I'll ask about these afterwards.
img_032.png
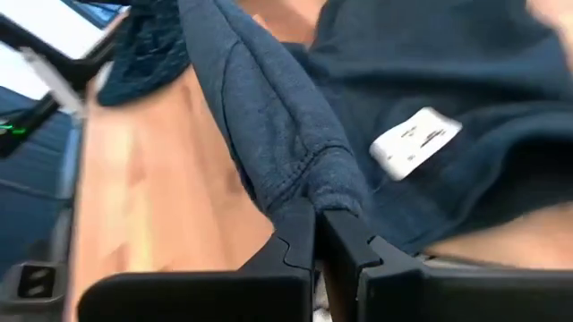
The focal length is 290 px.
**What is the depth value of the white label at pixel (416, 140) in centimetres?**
It's about 20.1 cm away.

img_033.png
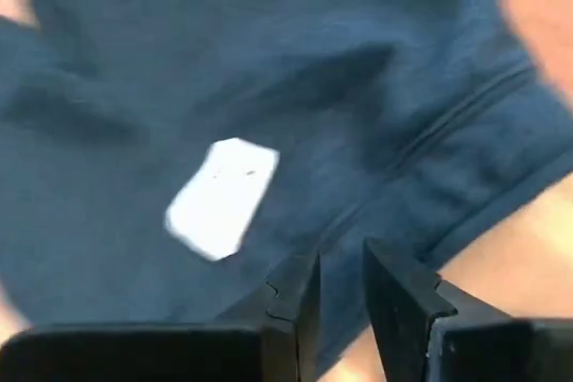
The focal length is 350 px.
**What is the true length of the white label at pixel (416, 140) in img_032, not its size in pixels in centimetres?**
Roughly 5.6 cm at its longest.

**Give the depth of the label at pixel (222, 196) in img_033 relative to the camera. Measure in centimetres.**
Looks like 16.9 cm.

